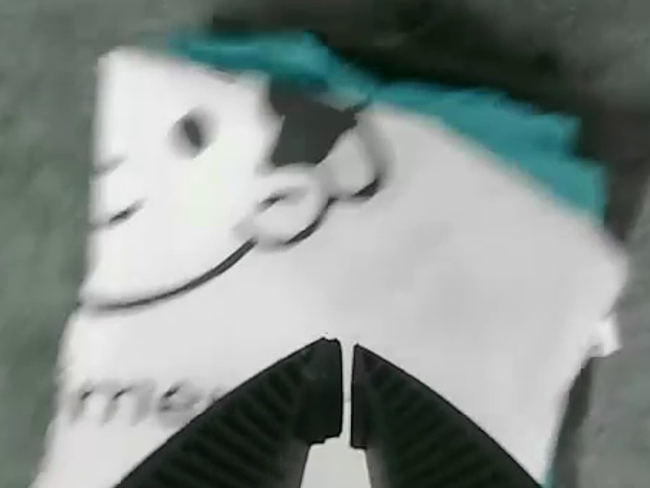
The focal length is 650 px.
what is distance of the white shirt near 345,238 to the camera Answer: 18.2 centimetres
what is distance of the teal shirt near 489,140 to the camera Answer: 18.1 centimetres
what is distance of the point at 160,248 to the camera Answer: 18.4 centimetres
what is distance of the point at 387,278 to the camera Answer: 18.3 centimetres
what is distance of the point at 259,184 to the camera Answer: 17.8 centimetres
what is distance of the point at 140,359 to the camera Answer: 19.2 centimetres
